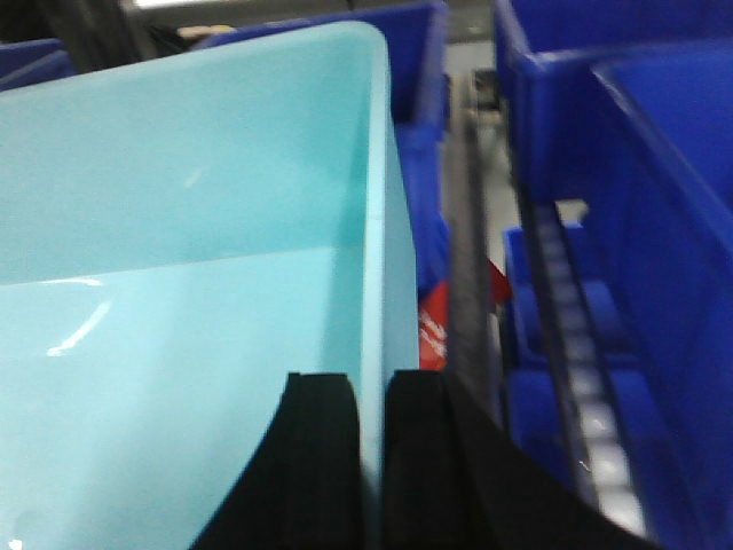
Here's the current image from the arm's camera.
(1) blue bin visible?
Solution: yes
(2) Okay, how far behind the surface at (x=711, y=495) does the surface at (x=560, y=422) sit (cm)?
Solution: around 9 centimeters
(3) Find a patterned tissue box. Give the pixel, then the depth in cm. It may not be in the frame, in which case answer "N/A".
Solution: N/A
